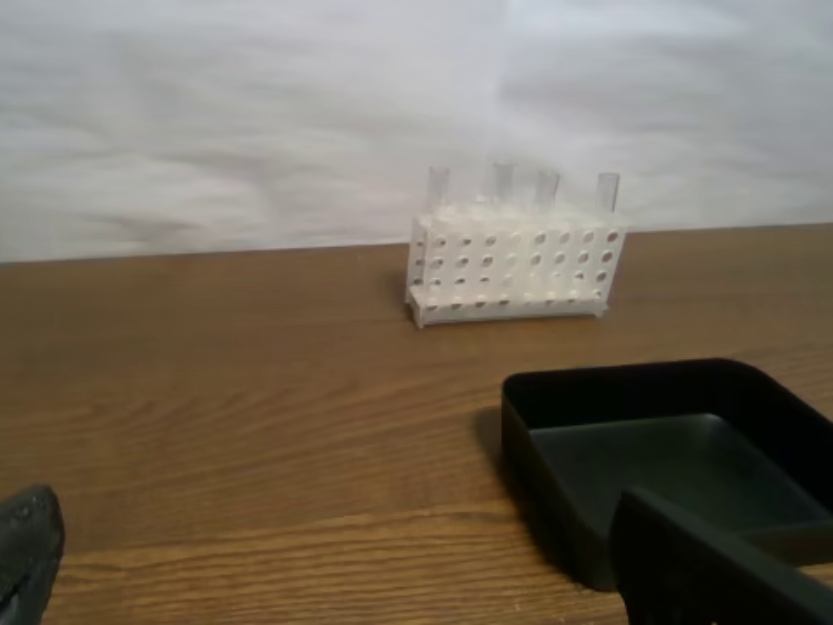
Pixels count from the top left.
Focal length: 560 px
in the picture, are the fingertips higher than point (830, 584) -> Yes.
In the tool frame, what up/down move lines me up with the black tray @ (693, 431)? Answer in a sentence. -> You'd move 16.5 cm down.
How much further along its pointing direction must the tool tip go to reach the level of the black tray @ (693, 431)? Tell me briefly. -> About 24.0 cm.
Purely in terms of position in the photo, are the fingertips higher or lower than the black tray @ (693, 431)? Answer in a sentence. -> The fingertips are lower in the photo.
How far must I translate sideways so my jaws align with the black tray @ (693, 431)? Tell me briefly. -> 23.8 cm right.
